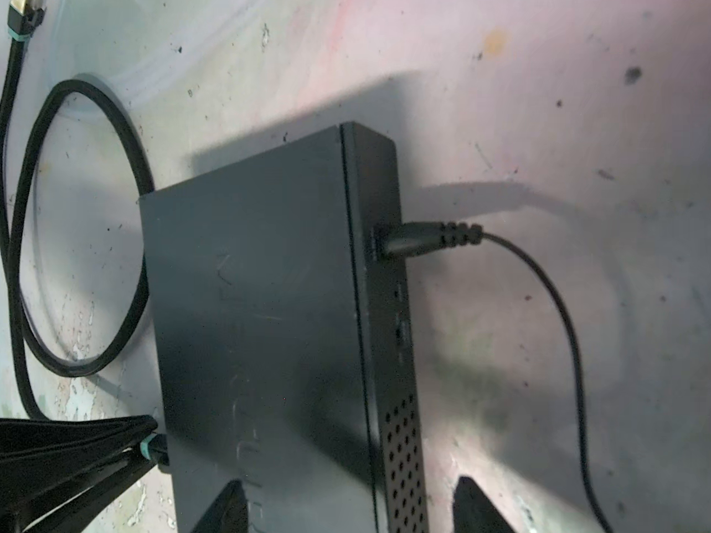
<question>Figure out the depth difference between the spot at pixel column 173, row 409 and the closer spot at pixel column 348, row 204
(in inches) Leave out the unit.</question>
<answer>1.8</answer>
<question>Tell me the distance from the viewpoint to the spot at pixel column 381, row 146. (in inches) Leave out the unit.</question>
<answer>4.2</answer>
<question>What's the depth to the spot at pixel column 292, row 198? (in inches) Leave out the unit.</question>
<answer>4.1</answer>
